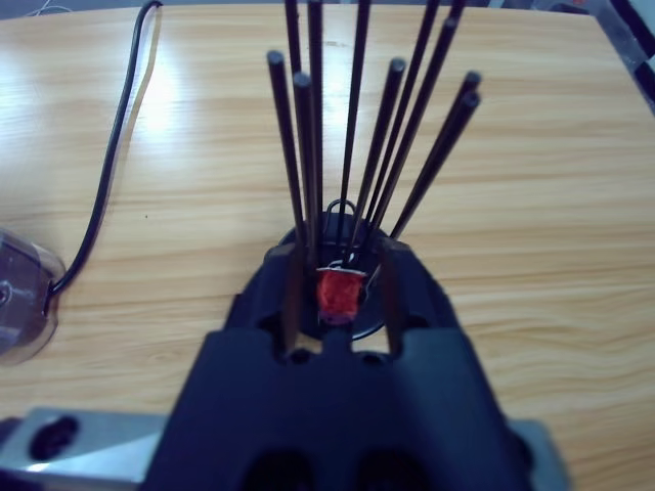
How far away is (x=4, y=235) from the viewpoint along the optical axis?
21.0 cm

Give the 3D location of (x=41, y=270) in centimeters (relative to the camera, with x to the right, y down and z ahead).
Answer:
(-22.2, 0.8, 22.5)

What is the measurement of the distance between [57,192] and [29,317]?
0.123 meters

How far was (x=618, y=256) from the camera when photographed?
282 millimetres

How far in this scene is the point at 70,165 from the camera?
0.908ft

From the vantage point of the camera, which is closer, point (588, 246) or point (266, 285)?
point (266, 285)

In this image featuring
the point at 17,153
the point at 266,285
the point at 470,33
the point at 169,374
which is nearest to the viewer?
the point at 266,285

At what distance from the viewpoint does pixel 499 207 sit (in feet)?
0.958

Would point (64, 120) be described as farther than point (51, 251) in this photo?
Yes

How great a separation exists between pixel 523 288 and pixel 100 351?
1.129ft

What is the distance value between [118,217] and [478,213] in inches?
12.81

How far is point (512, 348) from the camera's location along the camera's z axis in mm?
246

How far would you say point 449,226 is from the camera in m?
0.281

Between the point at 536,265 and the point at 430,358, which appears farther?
the point at 536,265

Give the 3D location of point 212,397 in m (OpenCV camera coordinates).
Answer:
(-0.023, 0.025, 0.055)

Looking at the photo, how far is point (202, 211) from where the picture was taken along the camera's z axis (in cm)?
27.0

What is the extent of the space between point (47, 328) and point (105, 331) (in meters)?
0.042

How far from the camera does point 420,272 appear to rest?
0.094m

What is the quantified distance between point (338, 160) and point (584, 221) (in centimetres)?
24.7

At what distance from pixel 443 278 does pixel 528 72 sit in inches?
11.63

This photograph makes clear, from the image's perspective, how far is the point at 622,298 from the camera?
0.267 m

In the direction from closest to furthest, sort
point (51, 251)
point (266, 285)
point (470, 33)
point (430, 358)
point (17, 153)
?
1. point (430, 358)
2. point (266, 285)
3. point (51, 251)
4. point (17, 153)
5. point (470, 33)

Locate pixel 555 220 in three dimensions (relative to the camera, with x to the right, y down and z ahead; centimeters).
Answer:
(21.1, -3.8, 29.1)
